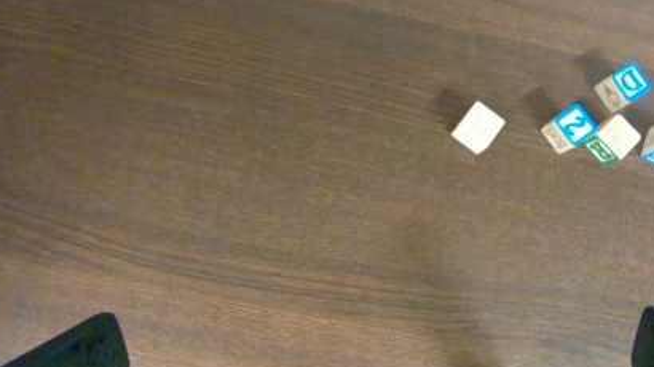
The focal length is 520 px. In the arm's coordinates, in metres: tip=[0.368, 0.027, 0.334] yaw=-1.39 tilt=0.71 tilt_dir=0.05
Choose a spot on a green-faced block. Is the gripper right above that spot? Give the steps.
Green-faced block: at (610, 139)
Spot straight below the gripper: (337, 299)
Gap right in the picture: about 0.234 m
Gap up in the picture: about 0.137 m
Picture right, in the arm's axes = (cos(yaw), sin(yaw)) = (cos(-1.39), sin(-1.39)) = (0.180, -0.984)
Picture up, in the arm's axes = (-sin(yaw), cos(yaw)) = (0.984, 0.180)
Move = gap right * picture right + gap up * picture up = 0.234 * (0.180, -0.984) + 0.137 * (0.984, 0.180) = (0.177, -0.206) m
Goal = tip + move = (0.368, 0.027) + (0.177, -0.206) = (0.545, -0.179) m
Distance to move = sqrt(0.177^2 + (-0.206)^2) = 0.272 m
Lined up (within 0.02 m)? 0.272 >= 0.02, so no
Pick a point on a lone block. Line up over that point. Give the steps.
Lone block: at (479, 126)
Spot straight below the gripper: (337, 299)
Gap right in the picture: about 0.117 m
Gap up in the picture: about 0.143 m
Picture right, in the arm's axes = (cos(yaw), sin(yaw)) = (cos(-1.39), sin(-1.39)) = (0.180, -0.984)
Picture up, in the arm's axes = (-sin(yaw), cos(yaw)) = (0.984, 0.180)
Move = gap right * picture right + gap up * picture up = 0.117 * (0.180, -0.984) + 0.143 * (0.984, 0.180) = (0.162, -0.089) m
Goal = tip + move = (0.368, 0.027) + (0.162, -0.089) = (0.530, -0.062) m
Distance to move = sqrt(0.162^2 + (-0.089)^2) = 0.185 m
Already lined up (within 0.02 m)? 0.185 >= 0.02, so no
